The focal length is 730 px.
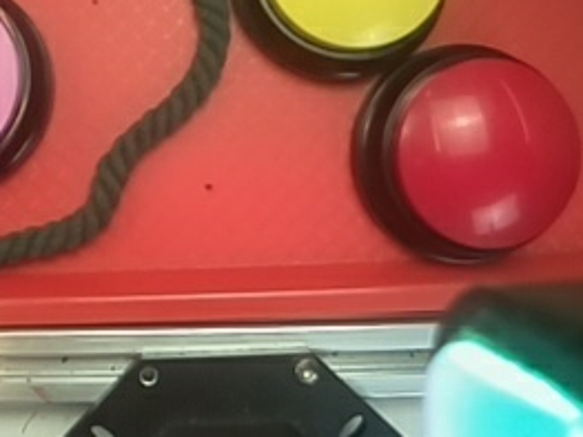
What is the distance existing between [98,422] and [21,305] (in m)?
0.053

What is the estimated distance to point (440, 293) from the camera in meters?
0.298

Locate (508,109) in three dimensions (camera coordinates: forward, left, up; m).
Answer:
(0.279, -0.079, 0.040)

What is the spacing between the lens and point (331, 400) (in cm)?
27.6

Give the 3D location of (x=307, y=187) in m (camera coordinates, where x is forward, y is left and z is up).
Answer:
(0.300, -0.007, 0.012)

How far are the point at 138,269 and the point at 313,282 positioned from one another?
69mm

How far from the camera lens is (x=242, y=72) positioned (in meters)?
0.293

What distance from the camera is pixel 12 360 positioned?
0.275 meters

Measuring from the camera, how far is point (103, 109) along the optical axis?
11.15 inches

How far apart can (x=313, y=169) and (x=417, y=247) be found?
50mm

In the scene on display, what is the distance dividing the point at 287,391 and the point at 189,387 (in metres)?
0.035

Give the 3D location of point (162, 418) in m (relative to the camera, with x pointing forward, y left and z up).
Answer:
(0.269, 0.046, -0.073)

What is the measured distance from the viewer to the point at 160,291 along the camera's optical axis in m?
0.281

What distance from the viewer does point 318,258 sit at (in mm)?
302

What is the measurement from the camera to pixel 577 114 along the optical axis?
32.2cm

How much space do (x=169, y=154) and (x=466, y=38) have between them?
0.132 meters

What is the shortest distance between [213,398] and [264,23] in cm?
14.1

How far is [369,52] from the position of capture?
0.275 metres
